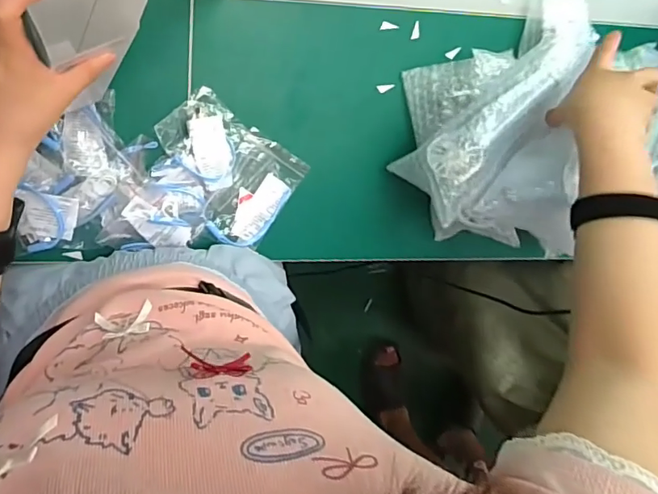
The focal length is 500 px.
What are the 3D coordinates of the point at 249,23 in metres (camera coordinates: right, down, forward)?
(-0.088, -0.247, 0.512)

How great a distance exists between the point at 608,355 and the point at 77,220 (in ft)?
1.54

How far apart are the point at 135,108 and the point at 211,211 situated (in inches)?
5.55

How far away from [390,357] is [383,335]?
0.07 meters

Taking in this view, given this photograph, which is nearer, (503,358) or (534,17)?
(534,17)

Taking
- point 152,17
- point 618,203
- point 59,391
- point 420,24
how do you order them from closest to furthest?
point 59,391, point 618,203, point 152,17, point 420,24

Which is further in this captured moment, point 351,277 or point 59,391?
point 351,277

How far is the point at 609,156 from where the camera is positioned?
446mm

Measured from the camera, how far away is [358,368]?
1.52m

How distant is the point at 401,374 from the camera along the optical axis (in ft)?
4.87

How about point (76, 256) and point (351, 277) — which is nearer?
point (76, 256)

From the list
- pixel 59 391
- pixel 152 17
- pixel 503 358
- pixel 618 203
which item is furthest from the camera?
pixel 503 358

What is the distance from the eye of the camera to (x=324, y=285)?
143.6cm

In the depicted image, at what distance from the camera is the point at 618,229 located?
1.409ft

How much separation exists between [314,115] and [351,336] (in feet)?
3.29

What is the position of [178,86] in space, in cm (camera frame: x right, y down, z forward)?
(-16.6, -17.5, 50.6)

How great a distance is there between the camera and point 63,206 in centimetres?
47.4

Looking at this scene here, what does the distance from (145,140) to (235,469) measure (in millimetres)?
369

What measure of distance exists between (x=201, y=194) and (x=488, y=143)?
296 millimetres

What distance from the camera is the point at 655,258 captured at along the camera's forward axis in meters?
0.42

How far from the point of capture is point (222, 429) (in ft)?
0.82

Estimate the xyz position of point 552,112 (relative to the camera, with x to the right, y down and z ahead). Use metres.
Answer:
(0.213, -0.135, 0.523)

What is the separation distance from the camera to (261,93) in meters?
0.53
